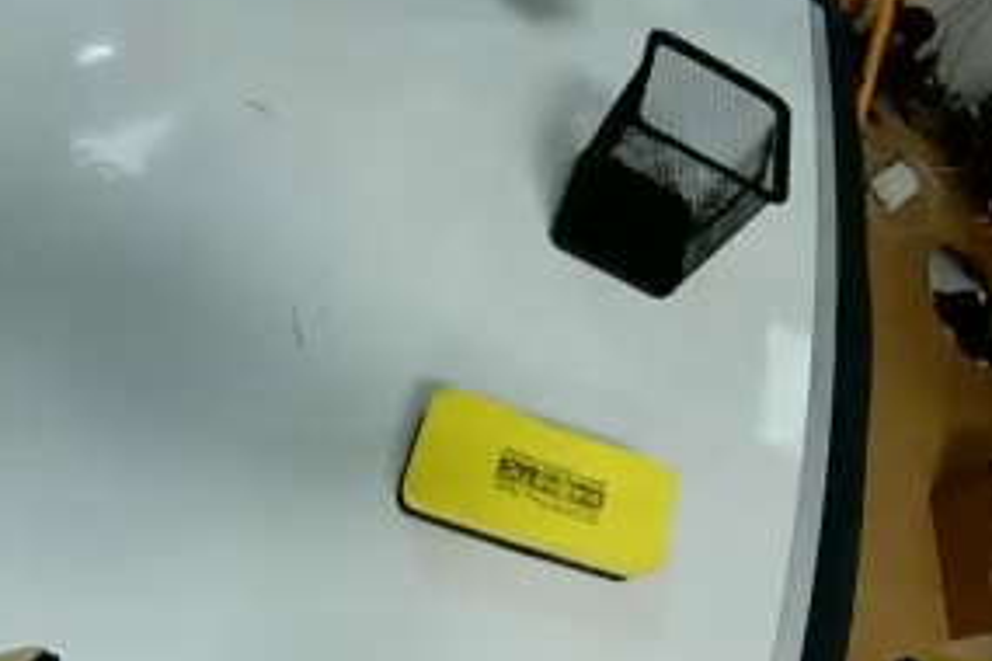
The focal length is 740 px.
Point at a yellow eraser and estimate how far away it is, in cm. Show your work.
Position in the image: (502, 474)
Edges: (524, 547), (564, 429)
Size in pixels = √((564 − 524)² + (547 − 429)²) = 125 px
Physical size ≈ 5.0 cm
Distance from the camera = focal length × physical size ÷ size in pixels = 740 × 5.0 ÷ 125 = 29.6 cm
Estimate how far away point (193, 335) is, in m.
0.291
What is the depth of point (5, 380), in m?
0.257
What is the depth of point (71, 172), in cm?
30.4
